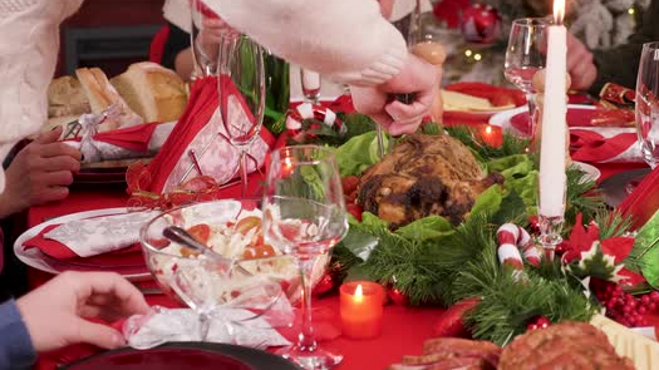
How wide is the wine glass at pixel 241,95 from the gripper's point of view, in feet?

About 0.2 feet

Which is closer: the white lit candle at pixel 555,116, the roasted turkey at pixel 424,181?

The white lit candle

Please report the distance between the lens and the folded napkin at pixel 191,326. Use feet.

About 5.3 feet

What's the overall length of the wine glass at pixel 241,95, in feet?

About 0.7 feet

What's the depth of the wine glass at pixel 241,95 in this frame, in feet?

About 6.7 feet

